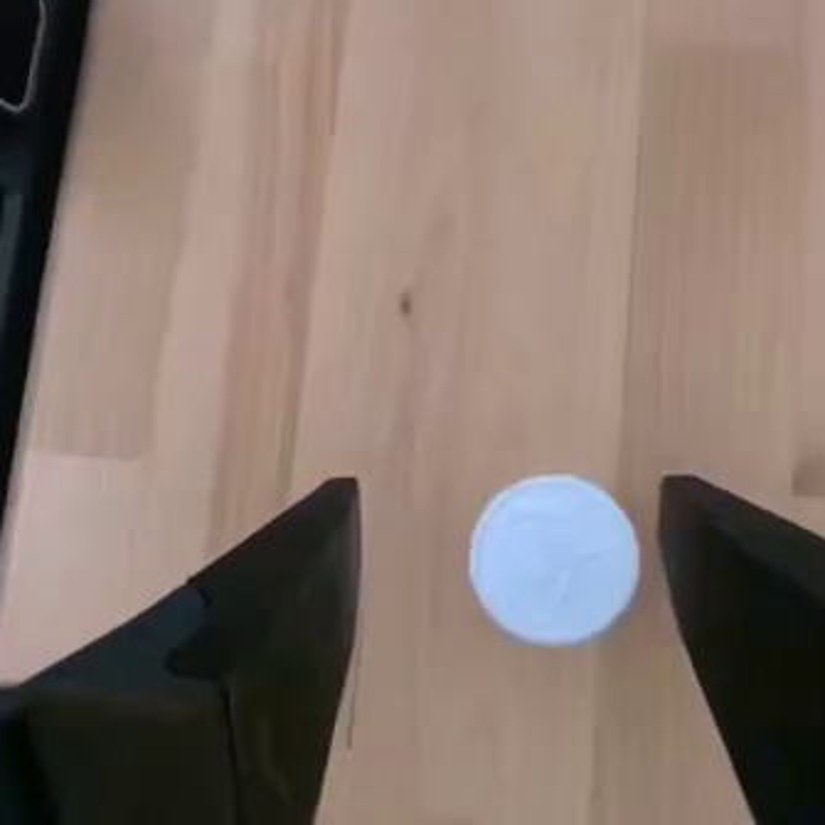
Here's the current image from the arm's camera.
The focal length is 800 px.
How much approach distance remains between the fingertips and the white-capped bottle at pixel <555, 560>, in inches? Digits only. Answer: 1.5
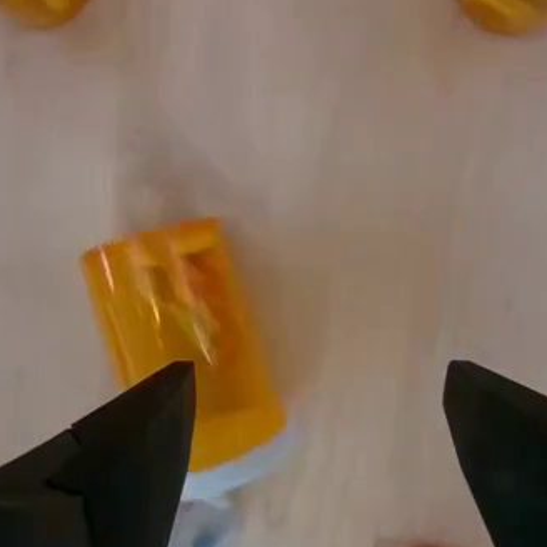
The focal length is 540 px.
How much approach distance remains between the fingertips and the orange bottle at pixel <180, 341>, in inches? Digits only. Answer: 1.1
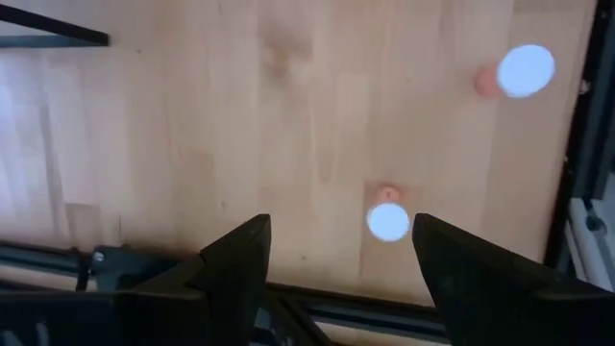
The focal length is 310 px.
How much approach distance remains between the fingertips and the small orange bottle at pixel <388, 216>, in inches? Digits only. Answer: 3.0
